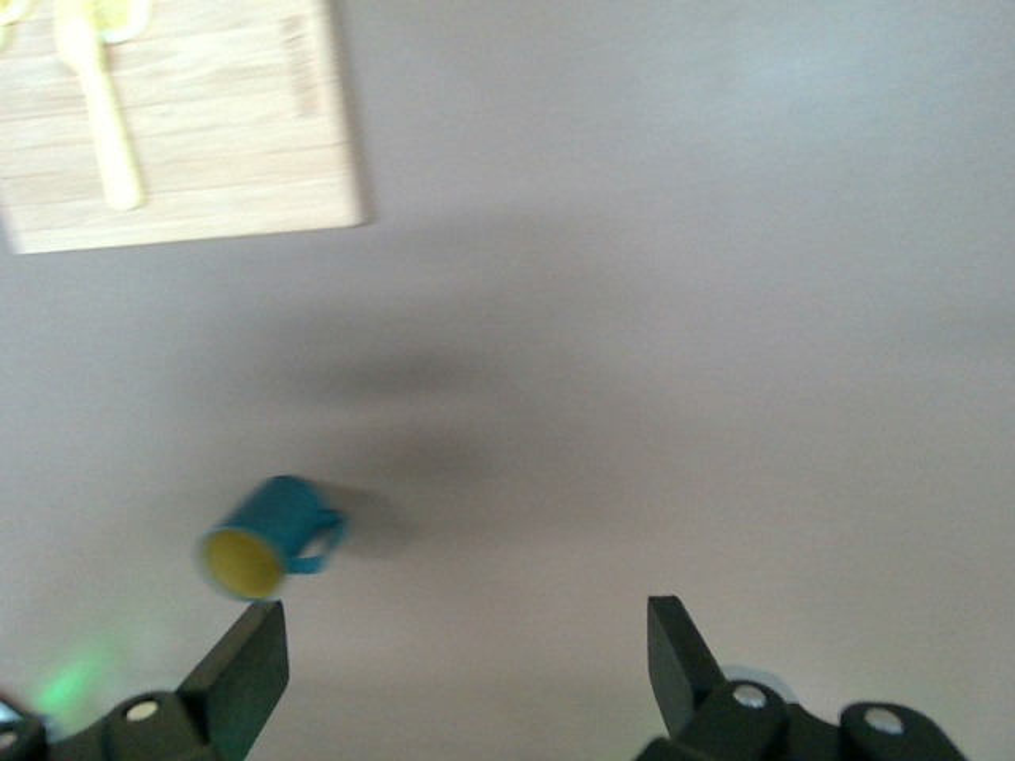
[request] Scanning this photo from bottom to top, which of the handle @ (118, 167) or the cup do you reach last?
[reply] The handle.
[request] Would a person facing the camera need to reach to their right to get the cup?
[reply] Yes.
